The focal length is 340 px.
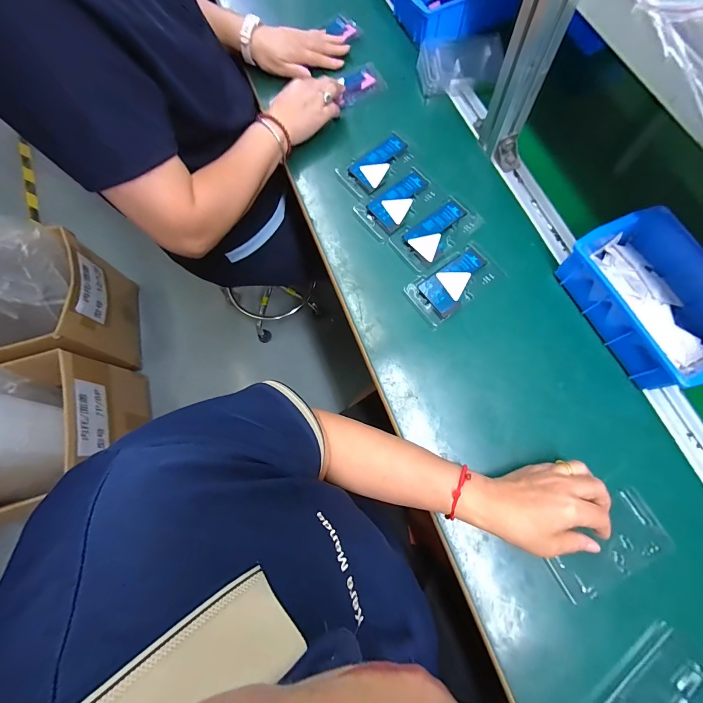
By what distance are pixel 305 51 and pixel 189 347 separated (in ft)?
3.45

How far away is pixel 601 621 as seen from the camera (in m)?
0.35

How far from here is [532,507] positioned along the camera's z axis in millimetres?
325

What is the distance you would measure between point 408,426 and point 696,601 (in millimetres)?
337

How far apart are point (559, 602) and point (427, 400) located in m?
0.25

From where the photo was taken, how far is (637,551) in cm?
36.0

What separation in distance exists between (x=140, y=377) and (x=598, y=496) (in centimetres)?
130.4

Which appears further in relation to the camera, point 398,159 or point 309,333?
point 309,333

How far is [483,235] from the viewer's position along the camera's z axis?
485 millimetres

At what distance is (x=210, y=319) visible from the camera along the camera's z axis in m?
1.30

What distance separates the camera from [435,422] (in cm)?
42.6

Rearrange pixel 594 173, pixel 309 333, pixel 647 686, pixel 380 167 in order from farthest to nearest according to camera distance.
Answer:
1. pixel 309 333
2. pixel 594 173
3. pixel 380 167
4. pixel 647 686

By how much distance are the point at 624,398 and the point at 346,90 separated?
622 millimetres

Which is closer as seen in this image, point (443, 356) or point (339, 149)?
point (443, 356)

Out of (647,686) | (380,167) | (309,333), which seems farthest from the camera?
(309,333)

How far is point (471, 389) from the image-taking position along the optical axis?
1.421 ft

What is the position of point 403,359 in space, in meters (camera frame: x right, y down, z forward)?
(0.070, 0.010, 0.450)

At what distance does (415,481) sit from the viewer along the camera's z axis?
0.36 m

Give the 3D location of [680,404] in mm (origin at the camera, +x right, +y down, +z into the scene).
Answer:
(401, 65, 413)

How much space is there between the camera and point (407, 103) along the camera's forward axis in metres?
0.55

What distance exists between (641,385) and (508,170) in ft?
1.16

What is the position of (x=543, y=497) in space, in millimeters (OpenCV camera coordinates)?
(185, 141, 325)

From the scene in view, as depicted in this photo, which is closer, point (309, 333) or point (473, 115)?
point (473, 115)
